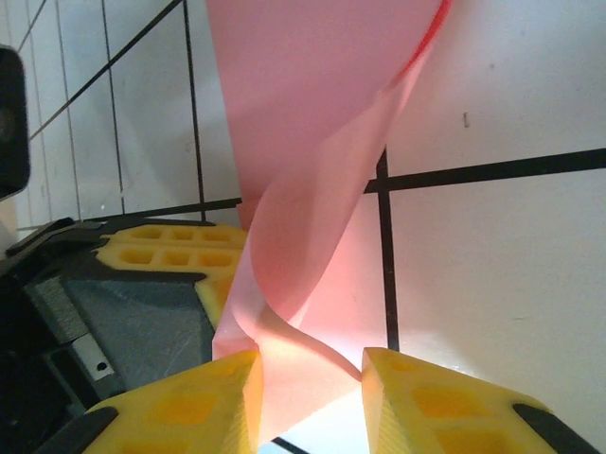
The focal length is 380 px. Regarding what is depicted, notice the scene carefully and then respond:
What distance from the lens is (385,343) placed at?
114 millimetres

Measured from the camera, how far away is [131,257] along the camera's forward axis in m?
0.115

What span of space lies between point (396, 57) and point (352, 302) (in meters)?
0.074

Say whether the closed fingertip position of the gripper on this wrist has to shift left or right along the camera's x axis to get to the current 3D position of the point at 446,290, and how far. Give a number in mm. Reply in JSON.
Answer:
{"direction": "right", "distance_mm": 36}

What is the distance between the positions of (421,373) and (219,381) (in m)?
0.041

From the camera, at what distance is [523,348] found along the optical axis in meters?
0.087

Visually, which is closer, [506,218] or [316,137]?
[506,218]

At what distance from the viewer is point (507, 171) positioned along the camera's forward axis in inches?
3.39

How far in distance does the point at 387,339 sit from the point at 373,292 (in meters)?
0.014

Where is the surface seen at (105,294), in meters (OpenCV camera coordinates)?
(-0.052, 0.017, 0.098)

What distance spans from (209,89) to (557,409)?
0.166m

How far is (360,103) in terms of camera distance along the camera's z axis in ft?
0.369

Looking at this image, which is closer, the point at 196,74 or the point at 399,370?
the point at 399,370

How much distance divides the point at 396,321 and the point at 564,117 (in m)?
0.066

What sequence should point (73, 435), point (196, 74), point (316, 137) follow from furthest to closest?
point (196, 74), point (316, 137), point (73, 435)

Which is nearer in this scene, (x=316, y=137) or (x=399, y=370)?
(x=399, y=370)

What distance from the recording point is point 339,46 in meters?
0.116

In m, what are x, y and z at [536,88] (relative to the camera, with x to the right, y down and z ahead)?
(0.051, -0.031, 0.081)

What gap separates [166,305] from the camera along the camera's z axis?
10.1 centimetres

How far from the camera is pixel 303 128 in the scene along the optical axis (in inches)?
5.10

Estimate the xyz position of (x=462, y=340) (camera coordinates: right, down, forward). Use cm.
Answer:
(4.2, 2.8, 9.7)

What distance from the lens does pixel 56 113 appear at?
13.48 inches

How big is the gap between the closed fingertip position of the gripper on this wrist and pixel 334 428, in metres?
0.054

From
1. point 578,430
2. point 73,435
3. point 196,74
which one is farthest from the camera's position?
point 196,74

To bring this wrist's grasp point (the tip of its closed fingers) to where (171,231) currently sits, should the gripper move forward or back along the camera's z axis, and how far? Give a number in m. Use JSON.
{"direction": "forward", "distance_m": 0.042}

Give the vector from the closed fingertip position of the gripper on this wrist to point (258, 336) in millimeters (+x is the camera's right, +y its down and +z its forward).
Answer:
(-14, -6, 7)

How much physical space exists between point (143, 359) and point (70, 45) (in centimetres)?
29.9
